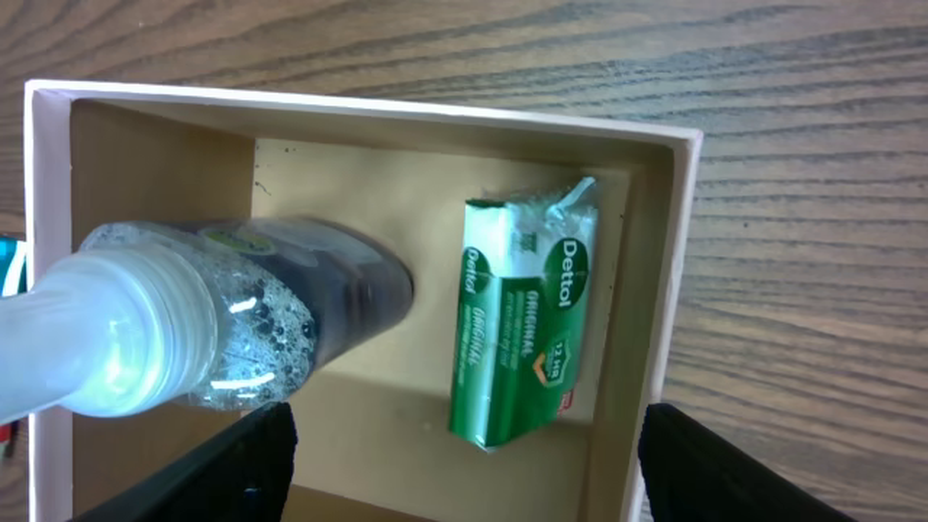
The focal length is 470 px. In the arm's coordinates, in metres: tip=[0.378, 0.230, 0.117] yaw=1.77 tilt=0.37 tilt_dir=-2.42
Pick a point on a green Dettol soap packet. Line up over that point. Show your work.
Green Dettol soap packet: at (527, 255)
Spot straight below the gripper: (499, 337)
Error right in the image ~ 0.009 m
Error up in the image ~ 0.028 m
Image right, in the arm's axes = (cos(yaw), sin(yaw)) = (cos(1.77), sin(1.77)) = (-0.198, 0.980)
Image up, in the arm's axes = (-sin(yaw), cos(yaw)) = (-0.980, -0.198)
Move = error right * image right + error up * image up = 0.009 * (-0.198, 0.980) + 0.028 * (-0.980, -0.198) = (-0.029, 0.003) m
Target = tip + move = (0.378, 0.230) + (-0.029, 0.003) = (0.349, 0.233) m
Distance to move = sqrt((-0.029)**2 + 0.003**2) = 0.029 m
Lined up before the move (within 0.02 m)? 0.029 >= 0.02, so no
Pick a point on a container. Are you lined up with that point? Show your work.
Container: at (152, 152)
Spot straight below the gripper: (499, 337)
Error right in the image ~ -0.133 m
Error up in the image ~ 0.066 m
Image right, in the arm's axes = (cos(yaw), sin(yaw)) = (cos(1.77), sin(1.77)) = (-0.198, 0.980)
Image up, in the arm's axes = (-sin(yaw), cos(yaw)) = (-0.980, -0.198)
Move = error right * image right + error up * image up = -0.133 * (-0.198, 0.980) + 0.066 * (-0.980, -0.198) = (-0.038, -0.143) m
Target = tip + move = (0.378, 0.230) + (-0.038, -0.143) = (0.340, 0.087) m
Distance to move = sqrt((-0.038)**2 + (-0.143)**2) = 0.148 m
Lined up (within 0.02 m)? 0.148 >= 0.02, so no
